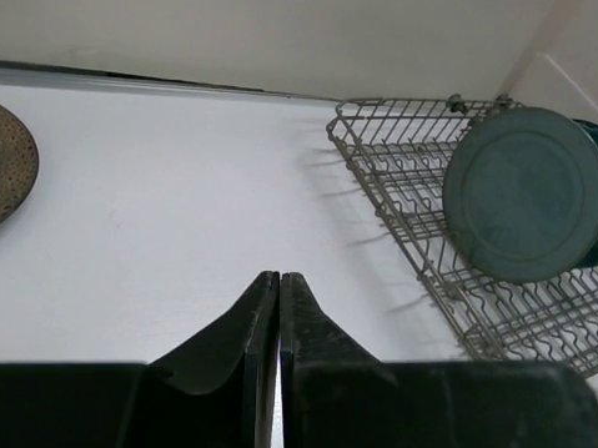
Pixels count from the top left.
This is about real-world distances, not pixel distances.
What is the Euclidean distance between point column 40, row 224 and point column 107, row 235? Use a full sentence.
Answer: Point column 40, row 224 and point column 107, row 235 are 0.066 meters apart.
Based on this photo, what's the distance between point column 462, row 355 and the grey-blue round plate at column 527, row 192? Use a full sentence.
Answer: The actual distance between point column 462, row 355 and the grey-blue round plate at column 527, row 192 is close to 0.225 meters.
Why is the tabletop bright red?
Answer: The tabletop isn't red; it is white.
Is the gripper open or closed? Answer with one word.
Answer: Closed
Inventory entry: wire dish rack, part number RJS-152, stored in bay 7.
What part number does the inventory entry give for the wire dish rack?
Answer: RJS-152
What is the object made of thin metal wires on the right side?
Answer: It is a wire dish rack.
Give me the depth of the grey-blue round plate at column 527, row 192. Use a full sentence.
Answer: Along the camera's viewing axis, the grey-blue round plate at column 527, row 192 is 0.626 meters out.
